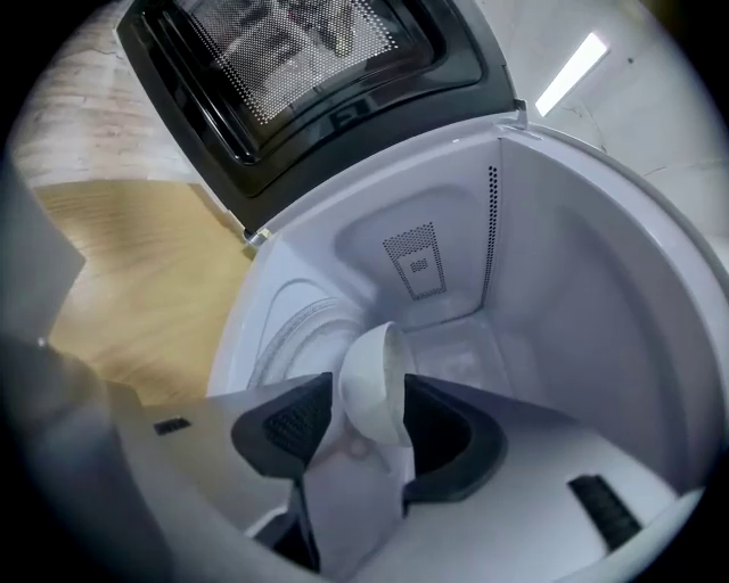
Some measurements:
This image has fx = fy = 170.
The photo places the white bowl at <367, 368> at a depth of eleven centimetres.
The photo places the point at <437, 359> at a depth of twenty-seven centimetres.
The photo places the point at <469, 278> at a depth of twenty-one centimetres.
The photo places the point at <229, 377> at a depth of seven centimetres.
